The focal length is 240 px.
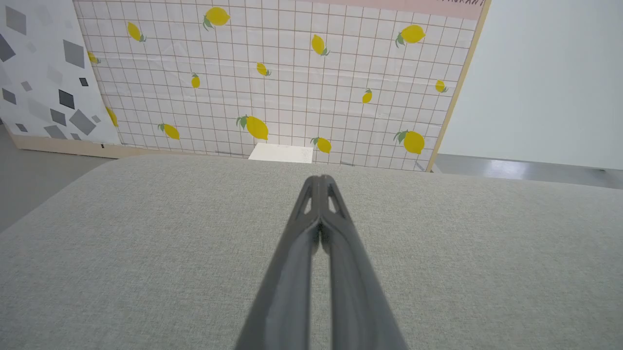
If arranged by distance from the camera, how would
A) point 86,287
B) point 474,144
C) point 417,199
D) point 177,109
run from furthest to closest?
point 474,144, point 177,109, point 417,199, point 86,287

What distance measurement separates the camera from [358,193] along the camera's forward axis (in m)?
0.328

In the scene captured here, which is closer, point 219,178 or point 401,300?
point 401,300

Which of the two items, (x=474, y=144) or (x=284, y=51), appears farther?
(x=474, y=144)

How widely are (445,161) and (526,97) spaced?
1.323 feet

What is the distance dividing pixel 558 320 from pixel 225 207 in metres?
0.336

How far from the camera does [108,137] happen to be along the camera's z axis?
968mm

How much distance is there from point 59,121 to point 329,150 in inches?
43.64

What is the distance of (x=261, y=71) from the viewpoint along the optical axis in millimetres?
794

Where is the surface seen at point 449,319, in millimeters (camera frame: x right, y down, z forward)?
(110, 122, 184)

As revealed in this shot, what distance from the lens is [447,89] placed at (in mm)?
786

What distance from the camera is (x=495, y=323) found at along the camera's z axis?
0.597 feet

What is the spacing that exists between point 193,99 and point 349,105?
55.8cm

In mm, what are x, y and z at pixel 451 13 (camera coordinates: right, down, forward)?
(409, -442, 678)

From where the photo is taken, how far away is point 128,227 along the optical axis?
25.3 centimetres

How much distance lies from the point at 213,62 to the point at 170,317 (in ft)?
2.609

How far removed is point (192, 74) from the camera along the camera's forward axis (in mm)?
813

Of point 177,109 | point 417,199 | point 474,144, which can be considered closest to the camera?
point 417,199

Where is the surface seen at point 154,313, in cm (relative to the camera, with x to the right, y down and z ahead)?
(-11.8, 11.3, 17.7)

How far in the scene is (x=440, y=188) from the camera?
14.06 inches

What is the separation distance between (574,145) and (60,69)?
2166mm

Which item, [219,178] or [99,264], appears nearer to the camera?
[99,264]

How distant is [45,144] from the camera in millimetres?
1008
